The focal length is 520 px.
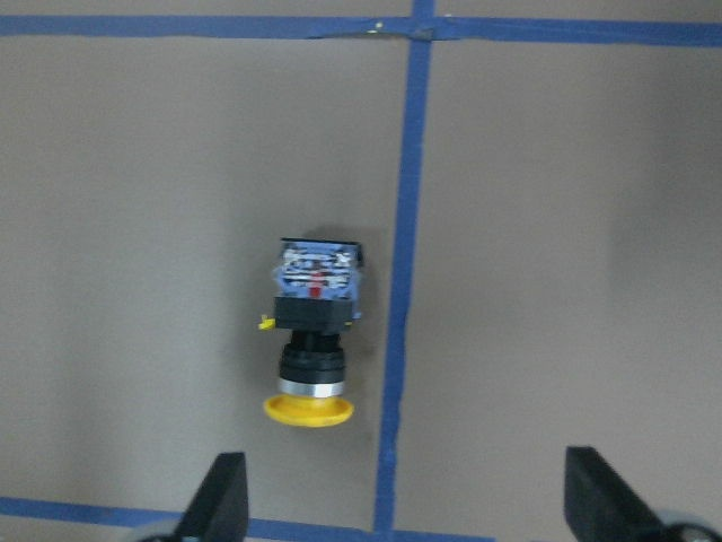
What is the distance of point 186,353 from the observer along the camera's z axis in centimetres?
25.4

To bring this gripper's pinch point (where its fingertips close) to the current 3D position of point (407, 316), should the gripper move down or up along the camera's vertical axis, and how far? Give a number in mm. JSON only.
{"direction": "up", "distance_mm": 37}

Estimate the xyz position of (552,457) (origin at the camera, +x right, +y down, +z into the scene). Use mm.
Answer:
(89, 87, 245)

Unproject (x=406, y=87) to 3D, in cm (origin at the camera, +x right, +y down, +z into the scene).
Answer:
(2.0, -8.3, 23.6)

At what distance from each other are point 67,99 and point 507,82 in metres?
0.205

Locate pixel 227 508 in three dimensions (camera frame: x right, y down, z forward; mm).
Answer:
(-32, 56, 125)

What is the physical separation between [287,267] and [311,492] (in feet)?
0.381

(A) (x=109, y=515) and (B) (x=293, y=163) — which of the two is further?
(A) (x=109, y=515)

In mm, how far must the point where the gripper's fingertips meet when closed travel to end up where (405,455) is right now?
95

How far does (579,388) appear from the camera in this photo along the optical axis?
0.792 ft

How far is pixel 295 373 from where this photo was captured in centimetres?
22.1

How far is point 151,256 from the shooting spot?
0.823 feet

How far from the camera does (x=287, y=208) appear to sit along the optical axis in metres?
0.245

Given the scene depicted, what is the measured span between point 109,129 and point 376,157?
4.99 inches

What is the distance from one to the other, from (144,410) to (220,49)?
0.579 ft

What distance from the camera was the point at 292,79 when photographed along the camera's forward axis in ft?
0.785

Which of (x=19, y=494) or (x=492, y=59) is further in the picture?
(x=19, y=494)

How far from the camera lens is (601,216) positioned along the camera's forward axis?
9.22 inches

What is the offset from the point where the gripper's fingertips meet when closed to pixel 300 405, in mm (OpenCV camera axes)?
(-39, 0, 65)

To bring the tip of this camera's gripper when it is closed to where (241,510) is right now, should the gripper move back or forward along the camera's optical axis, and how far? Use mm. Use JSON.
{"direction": "back", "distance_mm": 20}

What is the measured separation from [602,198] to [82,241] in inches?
9.60

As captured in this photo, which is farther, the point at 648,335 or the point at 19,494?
the point at 19,494

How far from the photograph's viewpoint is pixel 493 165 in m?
0.236

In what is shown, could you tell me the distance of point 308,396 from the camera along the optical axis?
222 millimetres

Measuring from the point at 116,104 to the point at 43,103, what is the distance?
3.7 cm
